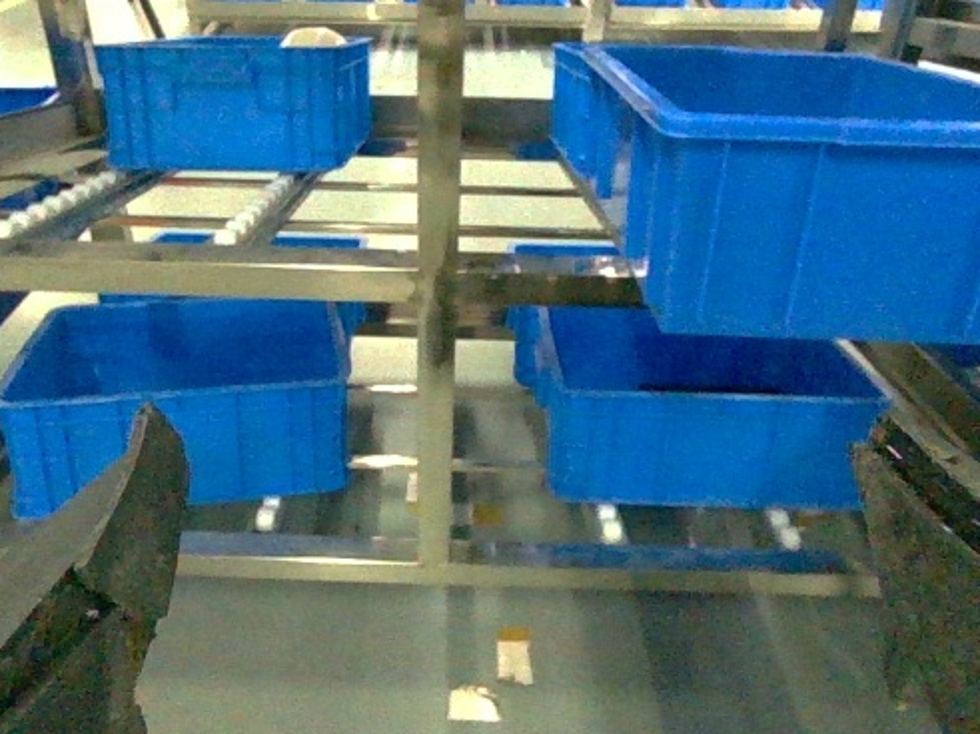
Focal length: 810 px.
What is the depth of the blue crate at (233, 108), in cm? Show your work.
True size ≈ 16.2 cm
Edges: (233, 38), (233, 168)
Size in the image = 168 − 38 = 130 px
Distance from the camera = focal length × true size ÷ size in the image = 810 × 16.2 ÷ 130 = 100.9 cm
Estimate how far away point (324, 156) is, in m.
1.045
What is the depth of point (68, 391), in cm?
115.9
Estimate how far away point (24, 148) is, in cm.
122.2
